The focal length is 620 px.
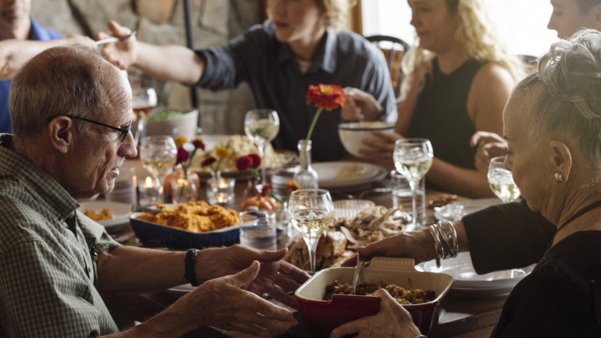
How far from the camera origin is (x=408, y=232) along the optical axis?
148 centimetres

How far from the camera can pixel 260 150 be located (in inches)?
96.1

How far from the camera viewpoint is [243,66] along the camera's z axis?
3576mm

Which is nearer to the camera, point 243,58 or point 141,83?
point 243,58

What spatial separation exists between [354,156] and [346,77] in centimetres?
65

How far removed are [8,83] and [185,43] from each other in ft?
9.22

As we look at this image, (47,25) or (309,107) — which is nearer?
(309,107)

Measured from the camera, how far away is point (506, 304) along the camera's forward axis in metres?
0.97

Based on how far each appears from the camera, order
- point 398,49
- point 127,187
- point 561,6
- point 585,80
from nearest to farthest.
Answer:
1. point 585,80
2. point 561,6
3. point 127,187
4. point 398,49

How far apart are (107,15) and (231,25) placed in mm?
1190

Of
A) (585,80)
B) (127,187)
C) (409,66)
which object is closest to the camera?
(585,80)

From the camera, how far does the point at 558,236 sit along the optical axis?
105 cm

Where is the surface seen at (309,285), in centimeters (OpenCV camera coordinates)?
(2, 23, 121)

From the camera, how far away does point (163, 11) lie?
211 inches

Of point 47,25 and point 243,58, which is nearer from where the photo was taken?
point 243,58

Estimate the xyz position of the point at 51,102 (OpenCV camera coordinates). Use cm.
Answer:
(-48, -13, 117)

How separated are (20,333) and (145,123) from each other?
6.73 ft

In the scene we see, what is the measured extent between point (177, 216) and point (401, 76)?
7.85 feet

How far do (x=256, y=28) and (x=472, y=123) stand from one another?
150cm

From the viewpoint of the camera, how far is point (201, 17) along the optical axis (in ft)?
18.4

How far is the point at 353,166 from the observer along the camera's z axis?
250 cm

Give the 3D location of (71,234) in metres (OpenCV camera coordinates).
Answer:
(-0.49, 0.14, 1.32)

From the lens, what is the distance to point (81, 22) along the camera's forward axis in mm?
5051
